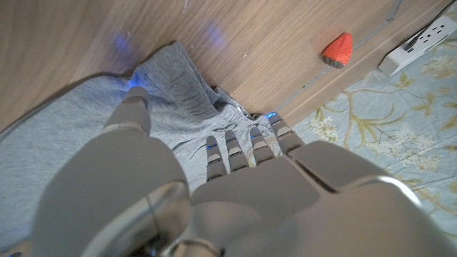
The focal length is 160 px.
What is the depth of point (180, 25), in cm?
13.9
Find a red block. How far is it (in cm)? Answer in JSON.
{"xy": [338, 48], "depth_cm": 26.5}
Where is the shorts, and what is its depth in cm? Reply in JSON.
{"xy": [178, 107], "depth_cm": 20.3}
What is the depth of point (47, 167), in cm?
18.8
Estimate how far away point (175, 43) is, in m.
0.148
